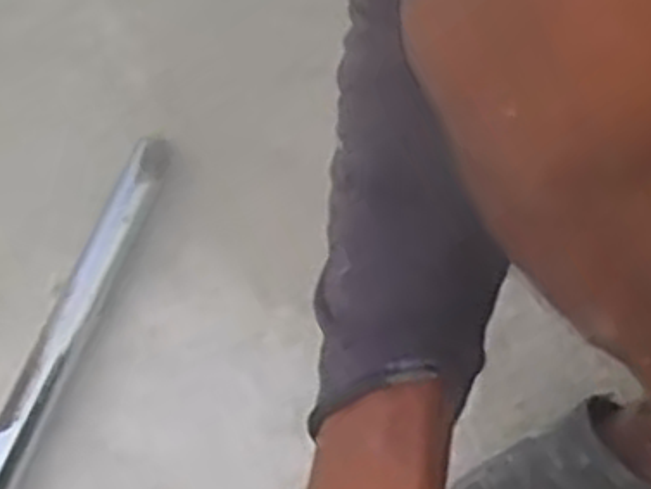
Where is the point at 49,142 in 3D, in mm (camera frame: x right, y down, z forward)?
(-183, -67, 740)

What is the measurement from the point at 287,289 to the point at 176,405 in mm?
103

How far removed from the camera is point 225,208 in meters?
0.70

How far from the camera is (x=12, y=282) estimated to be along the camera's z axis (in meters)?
0.67

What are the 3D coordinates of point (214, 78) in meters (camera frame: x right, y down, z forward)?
(-0.077, -0.114, 0.781)

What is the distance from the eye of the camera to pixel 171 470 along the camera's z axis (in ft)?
1.94

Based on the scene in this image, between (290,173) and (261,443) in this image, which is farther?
(290,173)

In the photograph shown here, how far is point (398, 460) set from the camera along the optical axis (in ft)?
1.17

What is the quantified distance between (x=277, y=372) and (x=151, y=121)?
0.21 metres

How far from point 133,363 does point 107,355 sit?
0.01 meters

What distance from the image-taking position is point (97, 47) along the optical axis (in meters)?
0.80

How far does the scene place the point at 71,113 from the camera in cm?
75.5

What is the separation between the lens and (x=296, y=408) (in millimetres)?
625

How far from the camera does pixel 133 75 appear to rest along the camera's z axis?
30.65 inches

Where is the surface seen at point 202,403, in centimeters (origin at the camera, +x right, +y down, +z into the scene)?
(-6.8, 8.8, 61.9)

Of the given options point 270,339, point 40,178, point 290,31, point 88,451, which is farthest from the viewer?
point 290,31

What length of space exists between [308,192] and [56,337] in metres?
0.19

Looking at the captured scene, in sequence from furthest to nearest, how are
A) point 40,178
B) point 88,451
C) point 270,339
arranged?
point 40,178 → point 270,339 → point 88,451

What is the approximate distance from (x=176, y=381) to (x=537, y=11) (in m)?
0.45

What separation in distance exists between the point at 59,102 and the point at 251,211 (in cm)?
16.6

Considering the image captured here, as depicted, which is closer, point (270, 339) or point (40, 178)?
point (270, 339)

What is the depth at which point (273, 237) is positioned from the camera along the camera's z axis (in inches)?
27.38
